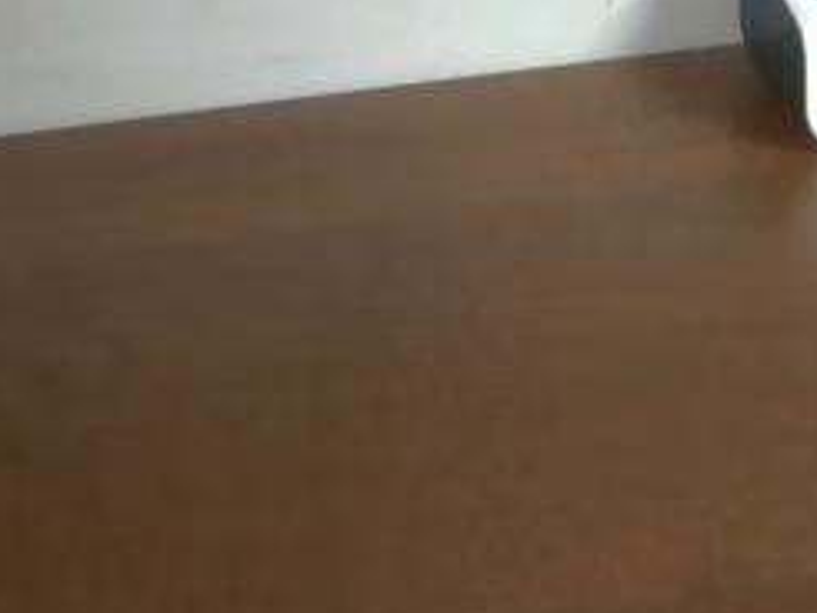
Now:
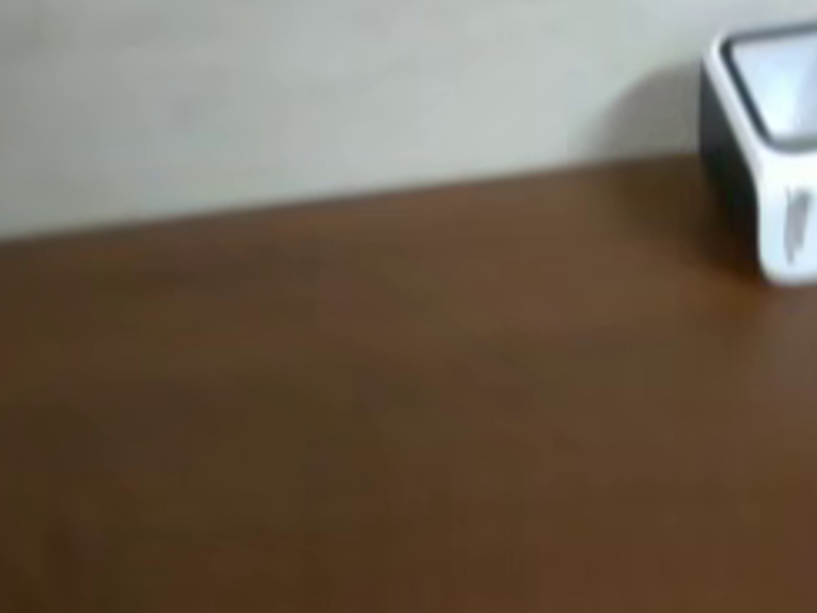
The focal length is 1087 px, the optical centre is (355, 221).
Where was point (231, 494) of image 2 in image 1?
[236, 342]
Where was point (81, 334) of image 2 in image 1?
[85, 210]
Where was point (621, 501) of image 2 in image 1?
[660, 340]
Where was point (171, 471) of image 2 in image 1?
[173, 323]
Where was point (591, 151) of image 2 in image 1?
[627, 42]
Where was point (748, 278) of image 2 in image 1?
[795, 142]
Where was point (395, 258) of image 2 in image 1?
[416, 138]
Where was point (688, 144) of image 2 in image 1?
[730, 32]
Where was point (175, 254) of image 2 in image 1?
[186, 142]
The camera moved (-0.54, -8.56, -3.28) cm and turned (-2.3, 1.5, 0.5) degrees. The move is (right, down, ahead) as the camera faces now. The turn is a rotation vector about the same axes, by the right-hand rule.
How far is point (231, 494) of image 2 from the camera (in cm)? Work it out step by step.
Match in image 1: (236, 342)
Lens distortion: small
Corrected for the turn = (236, 342) rotated by (2.3, -1.5, -0.5) degrees = (208, 299)
Disparity in y = 299 - 494 = -195 px
Pixels from centre = 299 - 221 = 78 px
Depth = (focal length * move down - pixels from centre * move ahead) / disparity = (1087 * (-8.56) - 78 * (-3.28)) / (-195) = (-9304.72 - (-255.84)) / (-195) = -9048.88 / (-195) = 46.4 cm
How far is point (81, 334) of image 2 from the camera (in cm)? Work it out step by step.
Match in image 1: (85, 210)
Lens distortion: small
Corrected for the turn = (85, 210) rotated by (2.3, -1.5, -0.5) degrees = (54, 169)
Disparity in y = 169 - 334 = -165 px
Pixels from centre = 169 - 221 = -52 px
Depth = (focal length * move down - pixels from centre * move ahead) / disparity = (1087 * (-8.56) - (-52) * (-3.28)) / (-165) = (-9304.72 - 170.56) / (-165) = -9475.28 / (-165) = 57.4 cm
